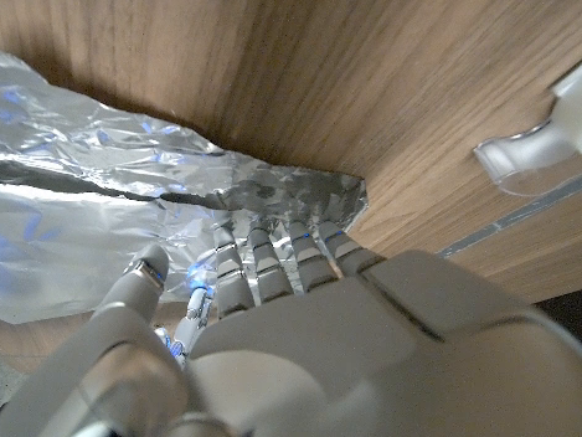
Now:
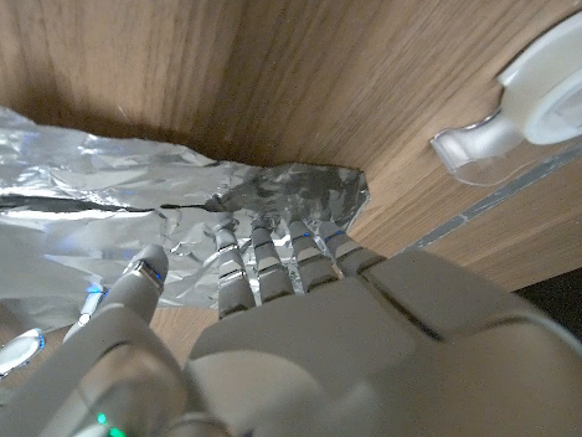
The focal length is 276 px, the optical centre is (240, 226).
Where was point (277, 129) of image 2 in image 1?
[321, 134]
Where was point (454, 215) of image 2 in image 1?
[487, 223]
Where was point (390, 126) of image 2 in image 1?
[434, 133]
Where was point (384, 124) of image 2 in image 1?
[428, 132]
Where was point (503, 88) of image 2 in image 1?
[555, 99]
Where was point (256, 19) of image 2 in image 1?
[315, 27]
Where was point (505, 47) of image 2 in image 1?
[563, 59]
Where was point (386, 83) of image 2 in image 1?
[436, 92]
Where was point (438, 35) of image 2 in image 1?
[496, 45]
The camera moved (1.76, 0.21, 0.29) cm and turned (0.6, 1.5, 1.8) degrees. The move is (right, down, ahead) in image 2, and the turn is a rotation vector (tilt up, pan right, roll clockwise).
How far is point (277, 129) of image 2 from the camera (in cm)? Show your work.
In image 1: (321, 134)
Lens distortion: small, but non-square pixels can throw off triangulation
Estimated depth ≈ 14.0 cm
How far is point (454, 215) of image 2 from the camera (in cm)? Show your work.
In image 1: (487, 223)
Lens distortion: small
With the camera's turn undone = (487, 223) rotated by (-0.6, -1.5, -1.8) degrees = (474, 218)
Parallax in x = 474 - 454 = 20 px
Pixels from centre = 474 - 240 = 234 px
Depth = (focal length × move right - pixels from centre × move ahead) / parallax = (276 × 1.76 - 234 × 0.29) / 20 = (485.76 - 67.86) / 20 = 417.9 / 20 = 20.9 cm
